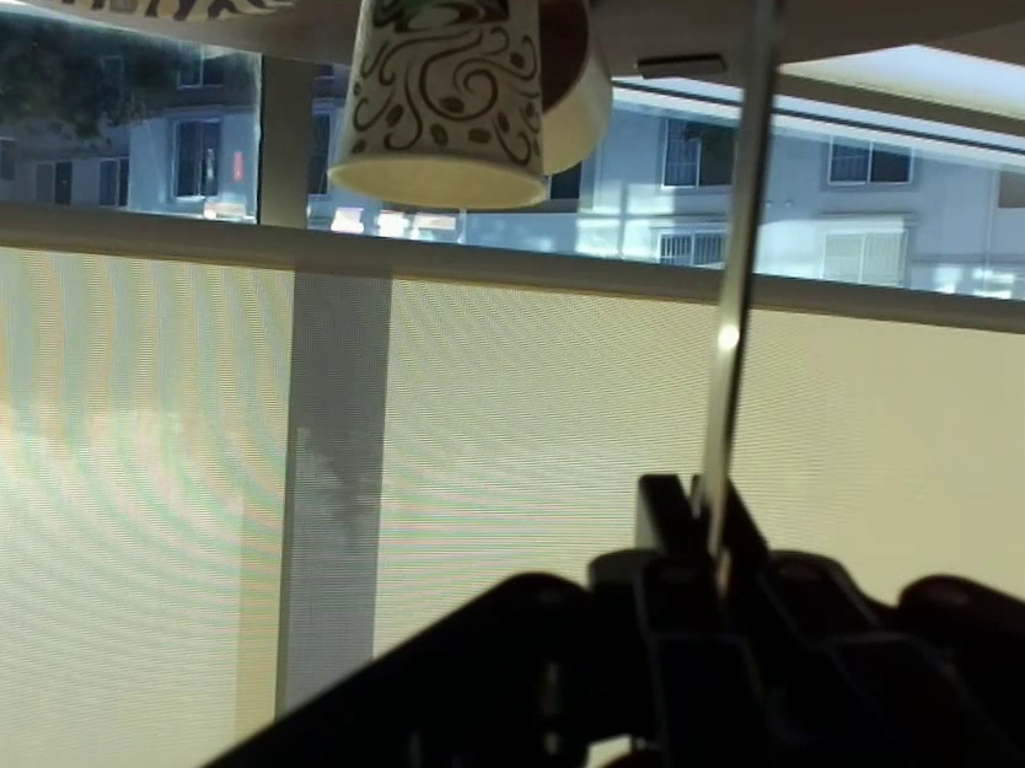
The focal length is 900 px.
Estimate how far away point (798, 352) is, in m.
0.985
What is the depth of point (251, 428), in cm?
83.3
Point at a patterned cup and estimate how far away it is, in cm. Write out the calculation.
Pixel: (443, 129)
Opposite edges: (349, 96), (541, 96)
Size in the image = 541 - 349 = 192 px
True size: about 7.1 cm
Depth = focal length * true size / size in the image = 900 * 7.1 / 192 = 33.3 cm
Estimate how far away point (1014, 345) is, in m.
1.070
